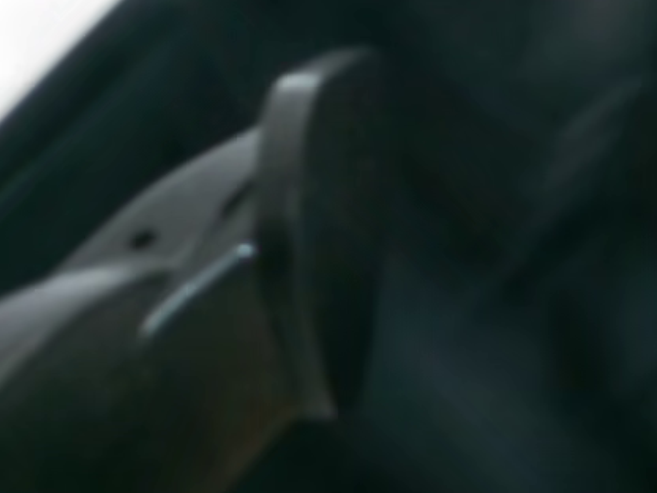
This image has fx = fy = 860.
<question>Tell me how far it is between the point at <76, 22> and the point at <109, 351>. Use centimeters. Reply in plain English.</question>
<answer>15.4 cm</answer>
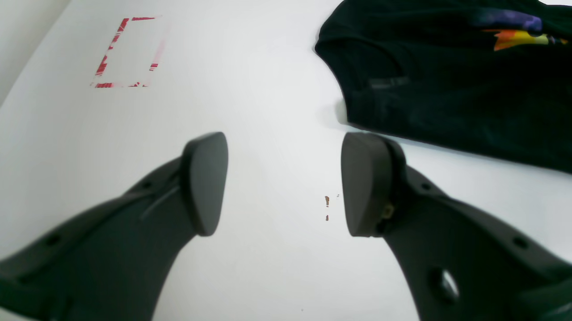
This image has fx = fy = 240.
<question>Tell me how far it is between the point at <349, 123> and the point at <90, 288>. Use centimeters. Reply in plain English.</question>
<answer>24.3 cm</answer>
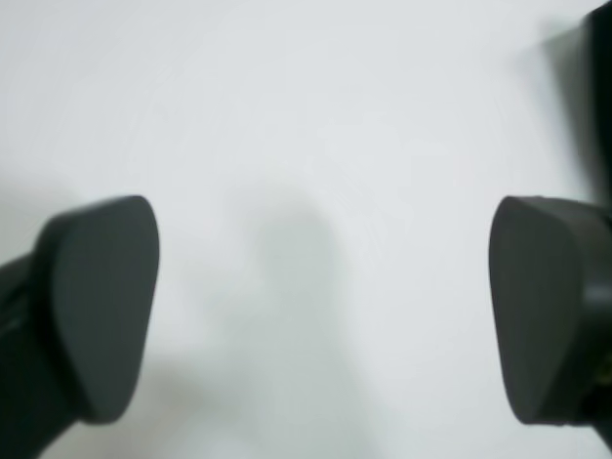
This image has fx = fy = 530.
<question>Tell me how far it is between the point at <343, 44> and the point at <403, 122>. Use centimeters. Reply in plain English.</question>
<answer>4.1 cm</answer>
